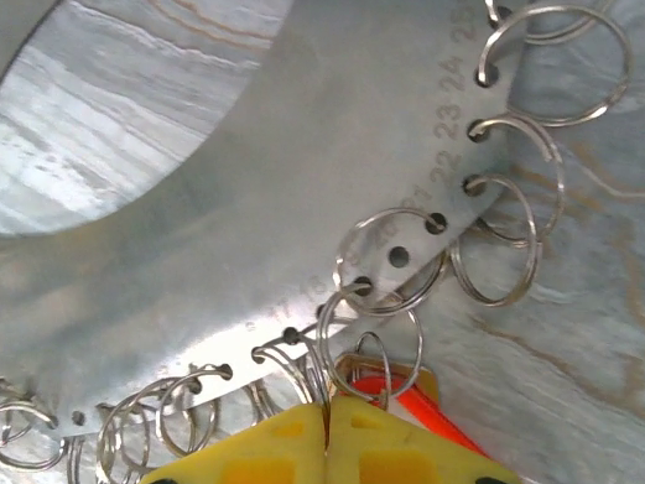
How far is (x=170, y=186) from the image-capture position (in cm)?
11.3

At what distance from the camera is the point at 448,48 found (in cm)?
9.0

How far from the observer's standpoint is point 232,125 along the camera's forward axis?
0.106m

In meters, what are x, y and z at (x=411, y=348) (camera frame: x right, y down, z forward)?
(0.019, 0.022, 0.101)

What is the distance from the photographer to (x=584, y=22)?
8.4cm

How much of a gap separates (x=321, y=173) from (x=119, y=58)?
0.058 metres

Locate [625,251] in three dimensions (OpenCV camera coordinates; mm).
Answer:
(55, 2, 87)

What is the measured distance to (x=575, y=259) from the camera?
89 millimetres

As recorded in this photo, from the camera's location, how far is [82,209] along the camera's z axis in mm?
122

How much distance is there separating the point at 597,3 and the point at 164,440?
13.1 cm

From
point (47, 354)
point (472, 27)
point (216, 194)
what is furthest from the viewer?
point (47, 354)

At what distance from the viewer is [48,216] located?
12.6 centimetres

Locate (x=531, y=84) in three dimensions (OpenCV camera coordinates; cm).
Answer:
(3.8, -2.9, 8.8)

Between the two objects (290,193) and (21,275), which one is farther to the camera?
(21,275)

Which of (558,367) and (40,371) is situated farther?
(40,371)

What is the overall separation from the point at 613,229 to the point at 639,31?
0.112 ft

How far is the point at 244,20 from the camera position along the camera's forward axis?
0.103m

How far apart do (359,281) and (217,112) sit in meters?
0.049

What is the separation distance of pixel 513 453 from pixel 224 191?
82mm

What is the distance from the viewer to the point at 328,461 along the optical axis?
0.225 feet

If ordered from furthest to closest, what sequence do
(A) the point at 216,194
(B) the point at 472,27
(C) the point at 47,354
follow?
(C) the point at 47,354 → (A) the point at 216,194 → (B) the point at 472,27

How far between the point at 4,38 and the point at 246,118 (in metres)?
0.073

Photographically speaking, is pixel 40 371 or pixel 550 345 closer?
pixel 550 345
